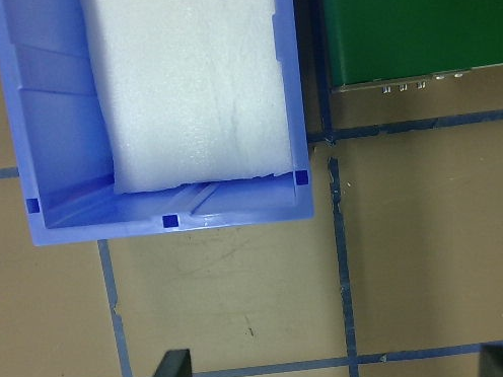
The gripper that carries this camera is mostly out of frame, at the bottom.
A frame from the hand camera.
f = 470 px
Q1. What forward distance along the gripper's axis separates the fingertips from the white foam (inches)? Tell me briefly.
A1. Still 9.9 inches.

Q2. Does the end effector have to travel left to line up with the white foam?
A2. yes

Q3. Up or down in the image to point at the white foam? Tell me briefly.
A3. Up, in the camera frame.

